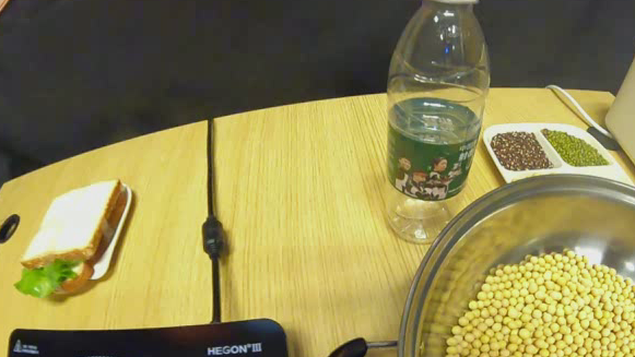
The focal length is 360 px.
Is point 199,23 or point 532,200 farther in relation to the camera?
point 199,23

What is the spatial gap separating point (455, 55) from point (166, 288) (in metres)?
0.30

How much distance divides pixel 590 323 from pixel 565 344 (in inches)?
1.20

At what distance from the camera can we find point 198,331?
0.19 metres

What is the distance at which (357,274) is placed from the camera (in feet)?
0.89

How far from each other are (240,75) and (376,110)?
196mm

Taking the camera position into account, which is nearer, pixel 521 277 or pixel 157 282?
pixel 521 277

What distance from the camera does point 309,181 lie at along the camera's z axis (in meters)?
0.36

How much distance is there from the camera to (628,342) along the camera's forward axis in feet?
0.50

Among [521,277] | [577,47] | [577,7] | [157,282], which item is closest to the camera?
[521,277]

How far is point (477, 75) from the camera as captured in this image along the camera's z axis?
0.584 ft

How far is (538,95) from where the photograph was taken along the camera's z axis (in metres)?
0.45

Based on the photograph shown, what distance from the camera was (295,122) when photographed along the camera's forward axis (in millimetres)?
448

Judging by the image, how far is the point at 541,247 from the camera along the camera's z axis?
224 mm

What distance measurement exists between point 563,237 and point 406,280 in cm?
13.7

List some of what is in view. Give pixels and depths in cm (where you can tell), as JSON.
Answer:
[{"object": "sandwich", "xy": [73, 233]}, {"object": "pot", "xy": [585, 340], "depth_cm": 16.8}, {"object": "bottle", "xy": [437, 110], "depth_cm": 19.1}, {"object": "wooden table", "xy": [301, 187], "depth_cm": 35.7}]

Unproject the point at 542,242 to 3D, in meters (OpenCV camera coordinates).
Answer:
(0.174, 0.054, 0.223)

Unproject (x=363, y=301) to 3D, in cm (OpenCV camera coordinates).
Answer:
(3.4, 10.9, 25.3)
